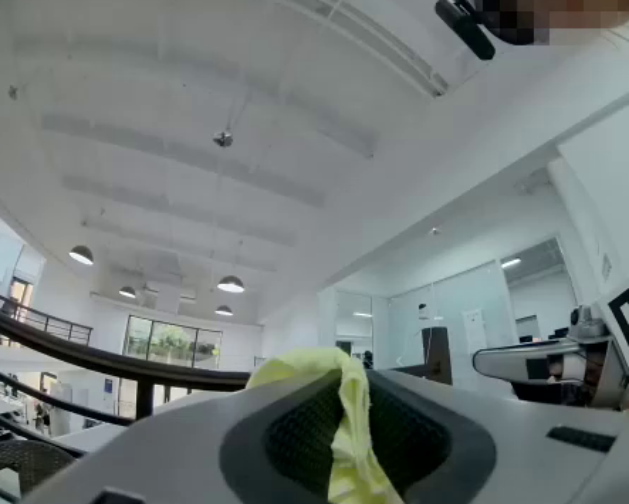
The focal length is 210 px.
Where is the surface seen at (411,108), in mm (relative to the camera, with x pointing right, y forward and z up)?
(1089, 2163, 1776)

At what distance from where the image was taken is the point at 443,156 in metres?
1.606

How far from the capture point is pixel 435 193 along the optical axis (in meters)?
1.625

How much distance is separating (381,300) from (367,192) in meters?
2.704

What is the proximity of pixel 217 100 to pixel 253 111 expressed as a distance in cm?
46.4

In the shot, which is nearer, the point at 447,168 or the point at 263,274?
the point at 447,168

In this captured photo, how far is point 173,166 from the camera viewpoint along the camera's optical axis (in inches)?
126.08

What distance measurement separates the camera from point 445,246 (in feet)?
11.576

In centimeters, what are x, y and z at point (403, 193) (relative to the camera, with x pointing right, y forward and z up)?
(88.7, 200.9, 60.7)

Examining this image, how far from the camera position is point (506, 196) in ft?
8.577

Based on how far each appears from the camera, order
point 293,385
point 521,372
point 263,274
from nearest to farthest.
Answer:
point 293,385
point 521,372
point 263,274

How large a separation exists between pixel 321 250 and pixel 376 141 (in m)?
1.881

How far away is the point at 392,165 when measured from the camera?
230.7 cm

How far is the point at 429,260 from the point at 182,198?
4.849 meters

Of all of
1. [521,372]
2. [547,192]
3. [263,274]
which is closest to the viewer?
[521,372]

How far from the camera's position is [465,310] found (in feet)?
9.564

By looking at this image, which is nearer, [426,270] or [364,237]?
[364,237]

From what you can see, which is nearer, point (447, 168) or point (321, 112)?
point (447, 168)

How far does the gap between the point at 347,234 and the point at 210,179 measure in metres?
2.474

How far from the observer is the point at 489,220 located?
111.79 inches

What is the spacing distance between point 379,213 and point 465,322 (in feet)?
7.924

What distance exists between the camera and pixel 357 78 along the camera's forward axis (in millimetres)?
1974

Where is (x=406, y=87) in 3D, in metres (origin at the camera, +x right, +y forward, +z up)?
(0.941, 1.935, 1.886)
